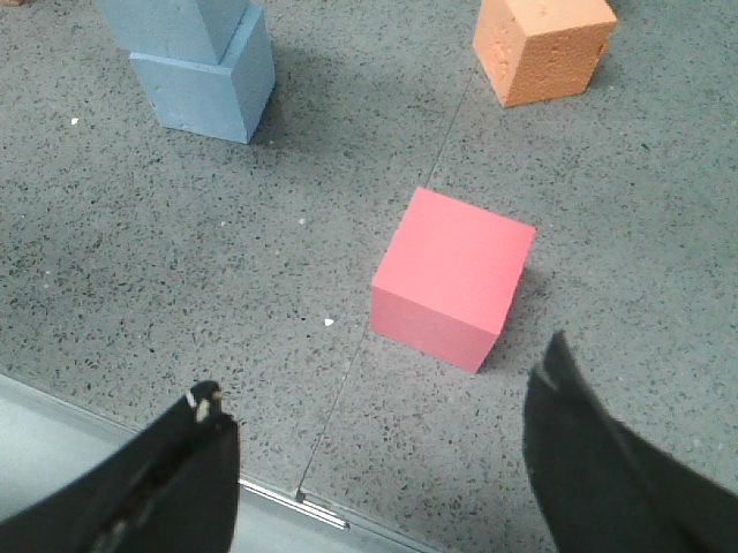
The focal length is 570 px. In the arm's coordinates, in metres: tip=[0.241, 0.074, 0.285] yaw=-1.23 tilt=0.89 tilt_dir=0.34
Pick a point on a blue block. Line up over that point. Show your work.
Blue block: pixel (213, 100)
Going straight down, the gripper lands at: (382, 521)
Gap right in the image ≈ -0.093 m
Gap up in the image ≈ 0.226 m
Image right, in the arm's axes = (cos(yaw), sin(yaw)) = (cos(-1.23), sin(-1.23)) = (0.334, -0.942)
Image up, in the arm's axes = (-sin(yaw), cos(yaw)) = (0.942, 0.334)
Move = gap right × image right + gap up × image up = -0.093 × (0.334, -0.942) + 0.226 × (0.942, 0.334) = (0.182, 0.163) m
Target = tip + move = (0.241, 0.074) + (0.182, 0.163) = (0.423, 0.237) m
Length of the move = √(0.182² + 0.163²) = 0.244 m
Lined up before moving (within 0.02 m)? 0.244 ≥ 0.02, so no
